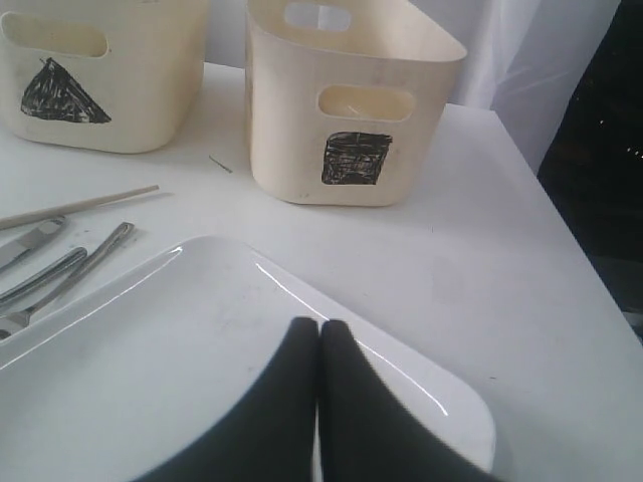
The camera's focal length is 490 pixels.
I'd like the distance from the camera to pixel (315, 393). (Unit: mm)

94 millimeters.

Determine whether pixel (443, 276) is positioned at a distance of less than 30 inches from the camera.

yes

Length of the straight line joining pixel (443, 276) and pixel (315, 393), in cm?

About 30.5 centimeters.

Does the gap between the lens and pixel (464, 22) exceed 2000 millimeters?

no

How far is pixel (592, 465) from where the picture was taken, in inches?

Around 10.7 inches.

